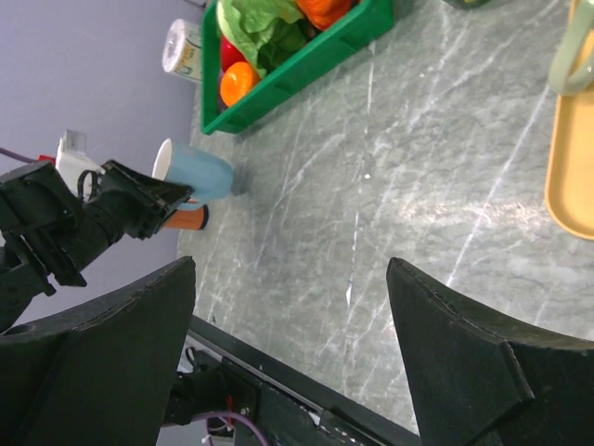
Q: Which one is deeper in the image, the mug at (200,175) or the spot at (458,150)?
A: the mug at (200,175)
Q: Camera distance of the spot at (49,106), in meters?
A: 0.667 m
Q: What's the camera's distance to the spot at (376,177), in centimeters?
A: 41.6 cm
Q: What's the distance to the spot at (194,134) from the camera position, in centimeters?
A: 79.7 cm
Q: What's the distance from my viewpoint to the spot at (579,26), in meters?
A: 0.223 m
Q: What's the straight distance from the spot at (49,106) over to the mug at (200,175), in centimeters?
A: 35.7 cm
